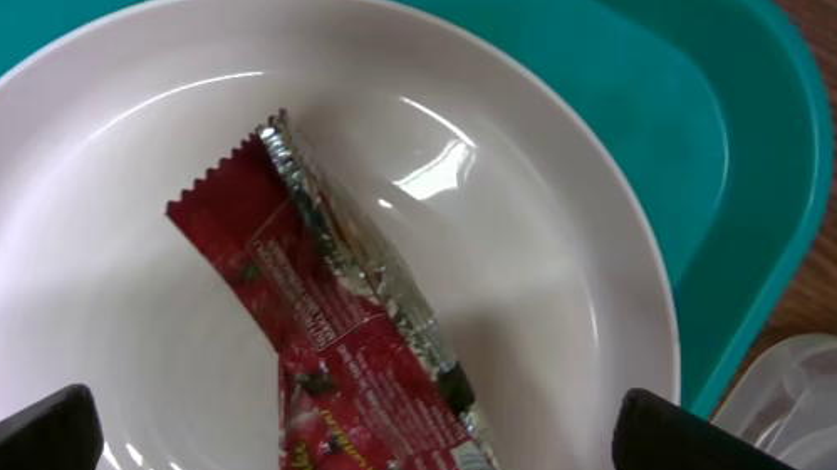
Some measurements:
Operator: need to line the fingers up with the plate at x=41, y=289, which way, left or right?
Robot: Left.
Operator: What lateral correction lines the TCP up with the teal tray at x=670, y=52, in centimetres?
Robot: Right by 7.9 centimetres.
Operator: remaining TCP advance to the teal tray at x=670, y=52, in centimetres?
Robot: 7.0 centimetres.
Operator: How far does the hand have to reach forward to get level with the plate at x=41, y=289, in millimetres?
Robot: 38 millimetres.
